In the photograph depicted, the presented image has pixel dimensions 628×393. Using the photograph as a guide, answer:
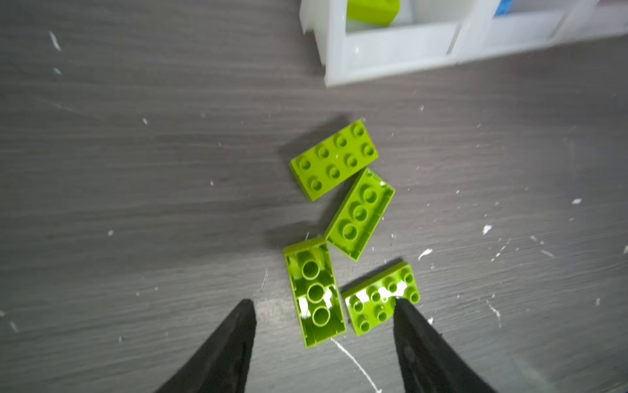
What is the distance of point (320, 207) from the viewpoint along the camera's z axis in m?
0.180

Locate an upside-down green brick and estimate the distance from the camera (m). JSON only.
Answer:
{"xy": [314, 292], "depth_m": 0.159}

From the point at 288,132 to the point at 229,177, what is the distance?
0.183 feet

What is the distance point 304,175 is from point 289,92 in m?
0.066

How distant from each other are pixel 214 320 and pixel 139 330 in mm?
46

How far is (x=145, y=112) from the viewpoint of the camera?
0.152 m

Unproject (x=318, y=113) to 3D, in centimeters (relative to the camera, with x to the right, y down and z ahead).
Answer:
(-0.3, -5.7, 18.2)

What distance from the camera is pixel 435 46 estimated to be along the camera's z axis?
16.7 centimetres

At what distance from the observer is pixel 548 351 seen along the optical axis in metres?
0.237

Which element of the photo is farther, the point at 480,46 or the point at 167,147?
the point at 480,46

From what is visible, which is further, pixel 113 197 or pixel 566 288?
pixel 566 288

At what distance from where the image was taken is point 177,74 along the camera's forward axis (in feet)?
0.515

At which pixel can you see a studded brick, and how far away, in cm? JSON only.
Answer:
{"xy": [377, 301], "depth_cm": 17.5}

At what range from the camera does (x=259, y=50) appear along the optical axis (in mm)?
171

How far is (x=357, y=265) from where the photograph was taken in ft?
0.615

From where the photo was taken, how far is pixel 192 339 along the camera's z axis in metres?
0.155

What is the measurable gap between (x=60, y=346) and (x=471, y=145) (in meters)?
0.349

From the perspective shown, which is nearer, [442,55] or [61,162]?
[61,162]

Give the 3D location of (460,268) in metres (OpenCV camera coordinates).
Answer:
(0.133, 0.073, 0.212)
